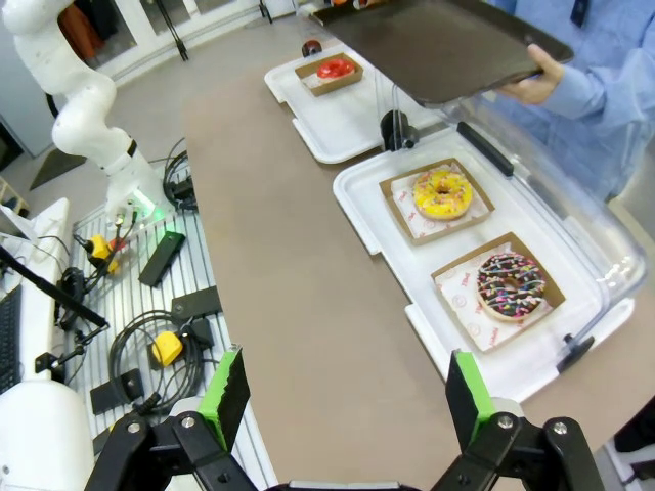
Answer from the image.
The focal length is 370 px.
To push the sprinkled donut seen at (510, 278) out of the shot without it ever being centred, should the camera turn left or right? left
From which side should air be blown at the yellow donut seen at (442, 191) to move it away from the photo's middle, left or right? left
